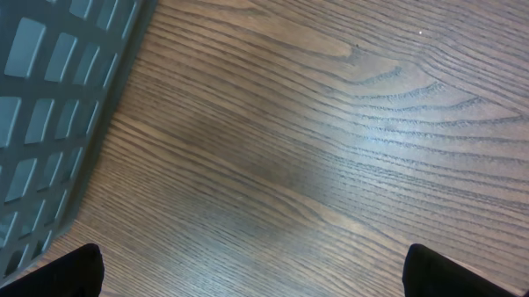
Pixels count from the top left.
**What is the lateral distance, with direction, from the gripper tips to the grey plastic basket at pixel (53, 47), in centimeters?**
left by 9.8 centimeters

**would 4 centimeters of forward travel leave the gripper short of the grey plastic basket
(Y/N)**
Y

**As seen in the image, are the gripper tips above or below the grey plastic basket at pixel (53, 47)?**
below

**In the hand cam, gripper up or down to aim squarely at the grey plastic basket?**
up

